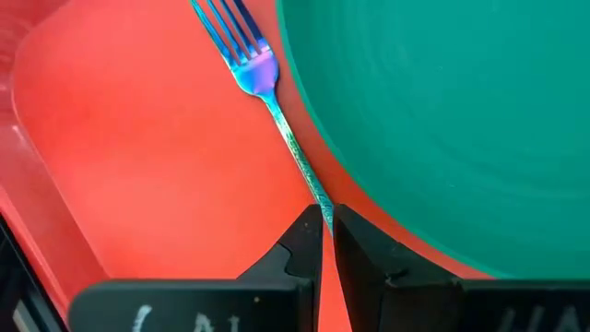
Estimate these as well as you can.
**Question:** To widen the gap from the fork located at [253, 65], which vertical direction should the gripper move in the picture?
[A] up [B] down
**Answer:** [B] down

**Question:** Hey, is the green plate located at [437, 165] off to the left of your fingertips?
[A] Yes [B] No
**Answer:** [B] No

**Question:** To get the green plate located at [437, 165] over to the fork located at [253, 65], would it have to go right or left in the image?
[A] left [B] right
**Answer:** [A] left

